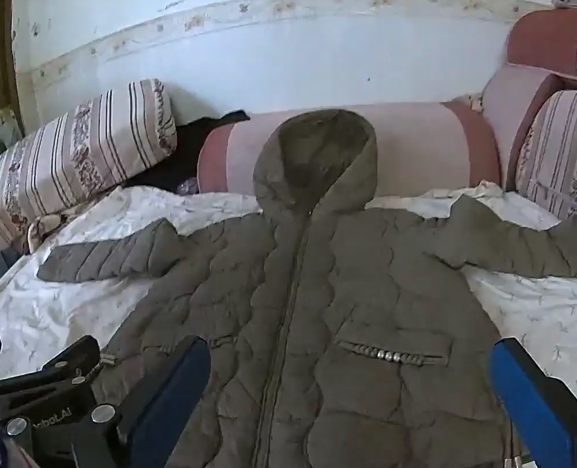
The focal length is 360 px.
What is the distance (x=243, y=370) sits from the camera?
0.379 m

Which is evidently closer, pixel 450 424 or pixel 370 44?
pixel 450 424

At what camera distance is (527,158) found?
2.385 feet

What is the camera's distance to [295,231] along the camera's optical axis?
0.662m

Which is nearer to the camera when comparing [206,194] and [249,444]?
[249,444]

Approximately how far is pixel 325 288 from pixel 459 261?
0.703 ft

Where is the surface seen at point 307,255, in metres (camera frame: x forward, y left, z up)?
(0.575, -0.030, -0.035)

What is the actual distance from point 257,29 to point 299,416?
1.016 m

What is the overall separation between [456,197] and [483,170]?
3.89 inches

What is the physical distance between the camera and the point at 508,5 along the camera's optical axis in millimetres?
768

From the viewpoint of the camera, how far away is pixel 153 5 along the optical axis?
0.934 metres

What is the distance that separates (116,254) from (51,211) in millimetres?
415

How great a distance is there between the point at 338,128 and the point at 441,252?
35.1 cm

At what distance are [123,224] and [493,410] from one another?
0.849 meters

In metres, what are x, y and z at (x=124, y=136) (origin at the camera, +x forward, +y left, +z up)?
(0.836, 0.436, 0.250)

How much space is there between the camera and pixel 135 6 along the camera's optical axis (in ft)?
3.073

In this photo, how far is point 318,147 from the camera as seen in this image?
73.9 cm

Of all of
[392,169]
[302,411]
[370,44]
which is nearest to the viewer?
[302,411]

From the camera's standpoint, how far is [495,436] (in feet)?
0.818

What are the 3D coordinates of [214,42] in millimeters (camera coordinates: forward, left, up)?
(976, 250, 586)

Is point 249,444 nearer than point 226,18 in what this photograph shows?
Yes

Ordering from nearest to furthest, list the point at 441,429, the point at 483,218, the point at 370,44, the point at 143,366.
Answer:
the point at 441,429 < the point at 143,366 < the point at 483,218 < the point at 370,44

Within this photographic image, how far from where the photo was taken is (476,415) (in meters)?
0.272
